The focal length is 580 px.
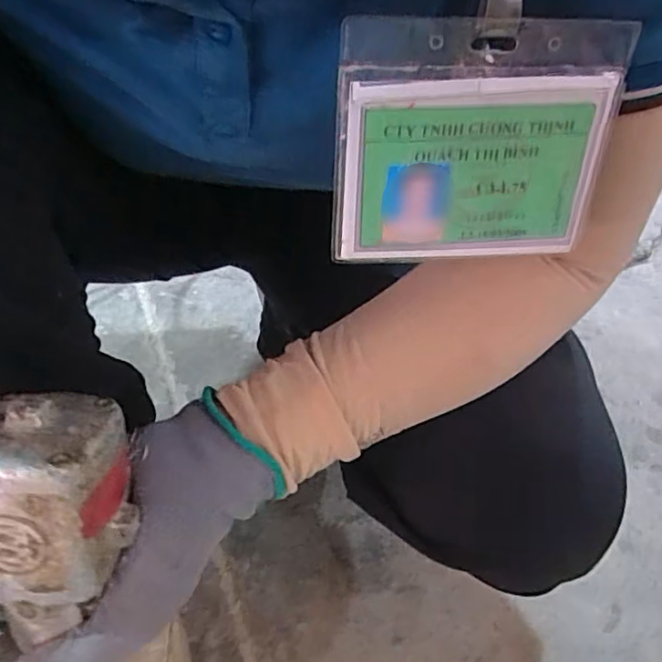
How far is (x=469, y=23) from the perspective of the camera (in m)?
0.187

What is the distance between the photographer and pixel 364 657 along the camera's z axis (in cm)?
42.3

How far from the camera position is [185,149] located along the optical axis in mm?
248

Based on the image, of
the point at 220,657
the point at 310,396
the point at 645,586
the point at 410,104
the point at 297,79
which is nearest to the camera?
the point at 410,104

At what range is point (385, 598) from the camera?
0.458 m

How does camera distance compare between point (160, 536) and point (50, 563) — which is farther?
point (160, 536)

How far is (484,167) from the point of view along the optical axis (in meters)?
0.213

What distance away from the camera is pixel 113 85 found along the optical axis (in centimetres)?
21.8

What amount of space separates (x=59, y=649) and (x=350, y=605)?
0.278 metres

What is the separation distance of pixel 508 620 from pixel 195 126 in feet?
1.383

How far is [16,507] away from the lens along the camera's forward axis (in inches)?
7.80

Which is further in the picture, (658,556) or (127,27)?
(658,556)

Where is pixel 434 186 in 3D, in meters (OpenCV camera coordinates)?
(0.038, -0.053, 0.213)

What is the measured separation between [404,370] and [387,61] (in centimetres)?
13.2

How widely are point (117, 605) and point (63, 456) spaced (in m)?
0.068

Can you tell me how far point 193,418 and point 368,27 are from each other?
16.9cm

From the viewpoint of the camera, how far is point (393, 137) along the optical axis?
20.2cm

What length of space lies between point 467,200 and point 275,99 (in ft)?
0.280

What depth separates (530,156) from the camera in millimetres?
213

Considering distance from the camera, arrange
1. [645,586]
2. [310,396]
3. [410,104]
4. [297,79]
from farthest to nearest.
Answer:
[645,586], [310,396], [297,79], [410,104]

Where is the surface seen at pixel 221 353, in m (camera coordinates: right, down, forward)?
(-0.132, 0.027, 0.705)

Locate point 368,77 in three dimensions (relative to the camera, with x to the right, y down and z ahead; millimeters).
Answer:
(12, -83, 192)

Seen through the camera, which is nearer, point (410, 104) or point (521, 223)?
point (410, 104)
